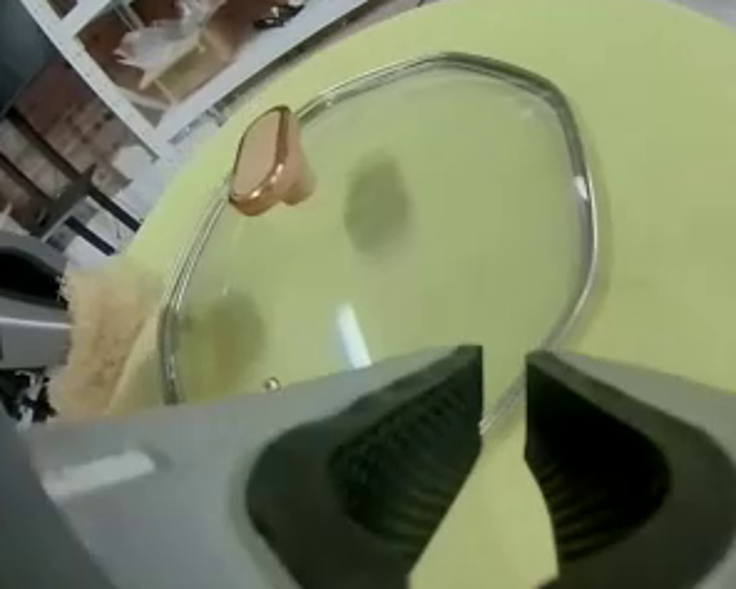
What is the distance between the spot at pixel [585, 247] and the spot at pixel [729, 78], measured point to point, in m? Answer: 0.140 meters
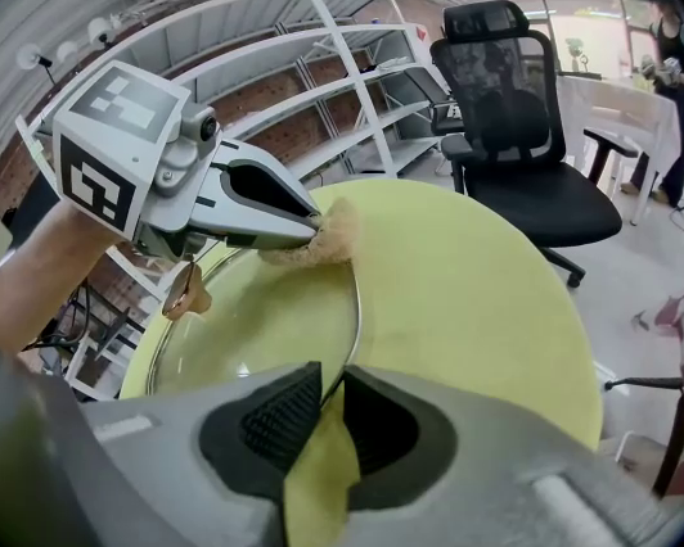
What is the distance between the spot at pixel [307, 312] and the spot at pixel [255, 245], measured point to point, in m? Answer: 0.070 meters
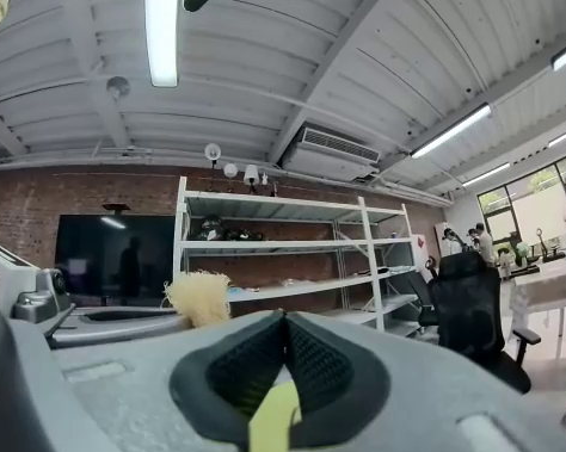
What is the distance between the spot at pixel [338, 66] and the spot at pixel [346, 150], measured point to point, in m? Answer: 1.168 meters
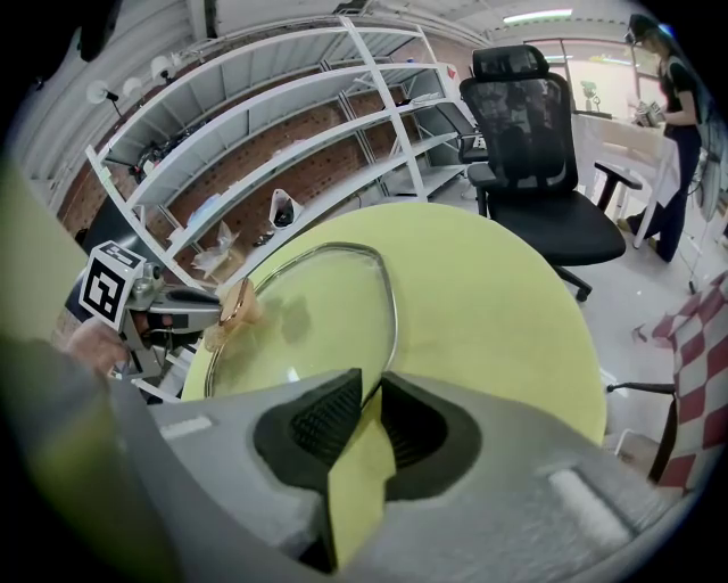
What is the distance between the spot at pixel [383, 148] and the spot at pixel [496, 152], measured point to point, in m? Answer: 1.693 meters
